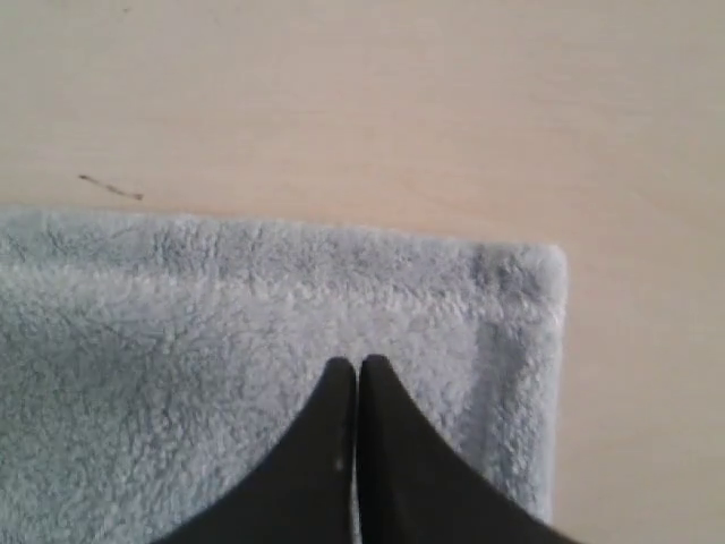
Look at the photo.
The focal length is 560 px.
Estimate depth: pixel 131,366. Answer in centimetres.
Roughly 15.7 centimetres
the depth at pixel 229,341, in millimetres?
Roughly 157 millimetres
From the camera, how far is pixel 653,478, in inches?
Roughly 5.5 inches
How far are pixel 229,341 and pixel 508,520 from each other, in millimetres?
Roughly 107 millimetres
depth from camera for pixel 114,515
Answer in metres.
Roughly 0.148 metres
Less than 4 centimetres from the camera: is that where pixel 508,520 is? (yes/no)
No
